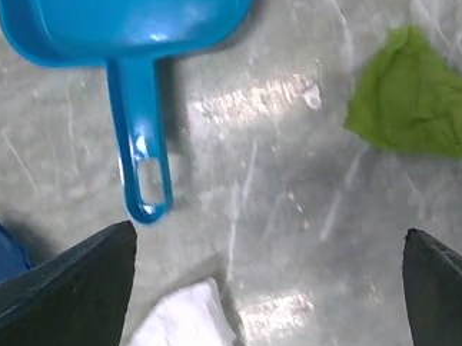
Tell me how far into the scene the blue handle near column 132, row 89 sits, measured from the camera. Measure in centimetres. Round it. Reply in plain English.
In this image, the depth of the blue handle near column 132, row 89 is roughly 25 cm.
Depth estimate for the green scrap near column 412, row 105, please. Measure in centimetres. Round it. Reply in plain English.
In camera coordinates, the green scrap near column 412, row 105 has a depth of 25 cm.
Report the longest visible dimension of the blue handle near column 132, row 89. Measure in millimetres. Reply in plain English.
Along its longest axis, the blue handle near column 132, row 89 measures 74 mm.
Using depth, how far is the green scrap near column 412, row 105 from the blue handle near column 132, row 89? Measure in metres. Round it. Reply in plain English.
The estimated distance from the blue handle near column 132, row 89 to the green scrap near column 412, row 105 is 0.12 m.
